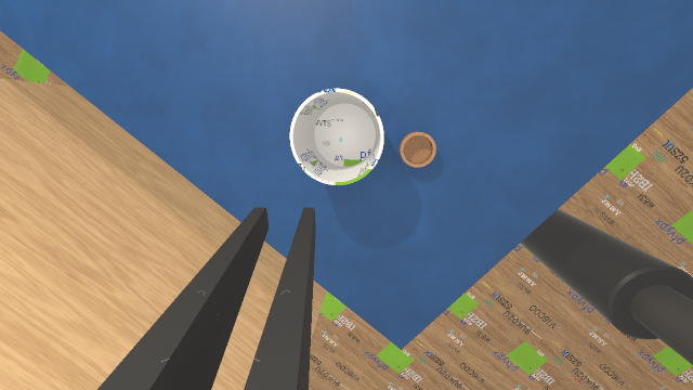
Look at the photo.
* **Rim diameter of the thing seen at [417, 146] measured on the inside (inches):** 1.2
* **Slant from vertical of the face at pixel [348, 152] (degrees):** 90
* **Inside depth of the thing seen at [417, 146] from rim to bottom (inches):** 0.6
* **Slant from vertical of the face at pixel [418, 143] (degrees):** 89
